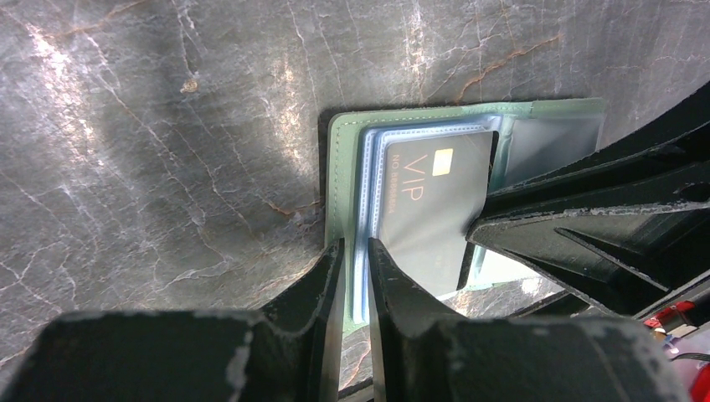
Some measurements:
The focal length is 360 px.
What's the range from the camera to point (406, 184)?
Around 14.2 cm.

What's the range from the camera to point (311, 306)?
Around 8.1 cm.

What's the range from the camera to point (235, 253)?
Around 13.3 cm.

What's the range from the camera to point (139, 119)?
Around 10.2 cm.

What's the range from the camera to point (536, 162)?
Around 17.6 cm.

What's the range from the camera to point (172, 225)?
Around 11.8 cm.

